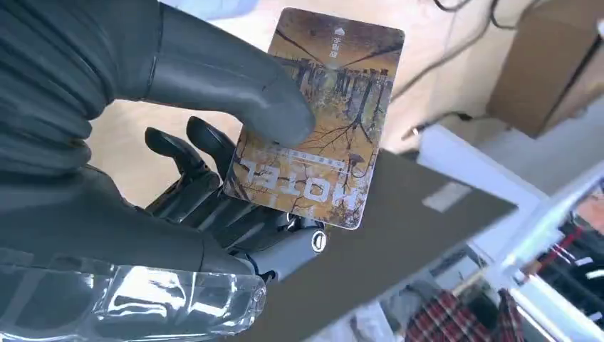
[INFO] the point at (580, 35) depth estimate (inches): 17
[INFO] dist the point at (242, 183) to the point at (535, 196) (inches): 18
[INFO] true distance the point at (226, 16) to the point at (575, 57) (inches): 20
